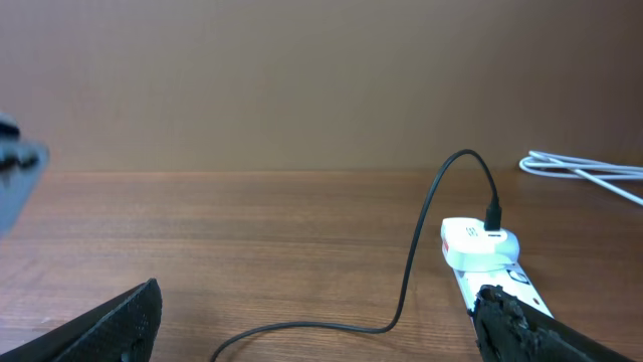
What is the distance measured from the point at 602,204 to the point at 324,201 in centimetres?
41.8

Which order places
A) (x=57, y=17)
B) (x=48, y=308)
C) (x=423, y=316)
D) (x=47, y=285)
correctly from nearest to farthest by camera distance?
(x=423, y=316), (x=48, y=308), (x=47, y=285), (x=57, y=17)

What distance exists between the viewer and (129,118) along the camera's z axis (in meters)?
0.635

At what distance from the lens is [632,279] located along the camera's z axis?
34.6 centimetres

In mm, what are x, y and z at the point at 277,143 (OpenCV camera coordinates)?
(-78, -71, 632)

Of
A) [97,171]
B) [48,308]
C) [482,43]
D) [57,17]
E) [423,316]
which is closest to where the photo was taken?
[423,316]

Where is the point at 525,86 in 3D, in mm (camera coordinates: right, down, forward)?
(354, -159, 550)

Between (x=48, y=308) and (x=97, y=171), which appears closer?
(x=48, y=308)

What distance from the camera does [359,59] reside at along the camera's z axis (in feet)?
1.813

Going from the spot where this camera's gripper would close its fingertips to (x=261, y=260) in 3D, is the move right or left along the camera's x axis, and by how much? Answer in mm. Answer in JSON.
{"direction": "left", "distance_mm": 69}

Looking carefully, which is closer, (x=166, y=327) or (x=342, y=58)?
(x=166, y=327)

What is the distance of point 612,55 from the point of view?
51.8cm

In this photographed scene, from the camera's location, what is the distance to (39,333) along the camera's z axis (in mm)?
317

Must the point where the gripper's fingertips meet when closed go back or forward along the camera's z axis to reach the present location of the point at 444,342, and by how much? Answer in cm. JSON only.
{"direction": "forward", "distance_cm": 19.3}

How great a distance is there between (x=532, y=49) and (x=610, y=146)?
0.239 meters

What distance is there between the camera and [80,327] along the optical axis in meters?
0.066

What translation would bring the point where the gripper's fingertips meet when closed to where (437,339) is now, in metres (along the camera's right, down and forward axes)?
(0.107, 0.108, 0.196)

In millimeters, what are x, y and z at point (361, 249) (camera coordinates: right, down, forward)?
(54, 88, 413)

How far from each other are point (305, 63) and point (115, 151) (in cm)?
43.7

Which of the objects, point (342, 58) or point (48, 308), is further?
point (342, 58)

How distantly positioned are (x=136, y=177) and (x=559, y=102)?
2.633 feet

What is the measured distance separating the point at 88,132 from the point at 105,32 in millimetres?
206

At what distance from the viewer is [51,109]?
640 millimetres

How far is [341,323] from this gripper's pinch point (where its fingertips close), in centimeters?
24.1

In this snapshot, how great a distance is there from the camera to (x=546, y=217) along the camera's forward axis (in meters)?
0.458

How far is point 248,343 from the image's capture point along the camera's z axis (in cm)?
29.6

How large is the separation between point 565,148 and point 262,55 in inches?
22.46
